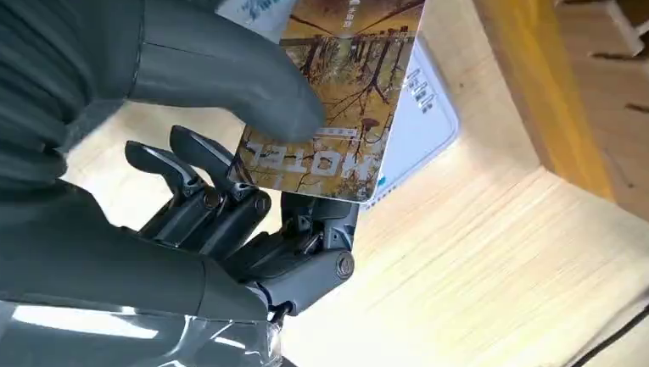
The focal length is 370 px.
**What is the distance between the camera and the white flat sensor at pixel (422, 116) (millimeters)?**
198 millimeters, roughly.

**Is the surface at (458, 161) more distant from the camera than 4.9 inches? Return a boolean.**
true

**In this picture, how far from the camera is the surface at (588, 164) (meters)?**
It's roughly 0.21 meters from the lens.

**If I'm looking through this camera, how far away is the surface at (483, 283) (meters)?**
About 0.30 meters from the camera.

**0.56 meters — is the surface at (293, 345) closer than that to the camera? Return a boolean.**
true

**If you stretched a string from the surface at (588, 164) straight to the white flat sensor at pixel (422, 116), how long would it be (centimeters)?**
Somewhere around 10 centimeters.

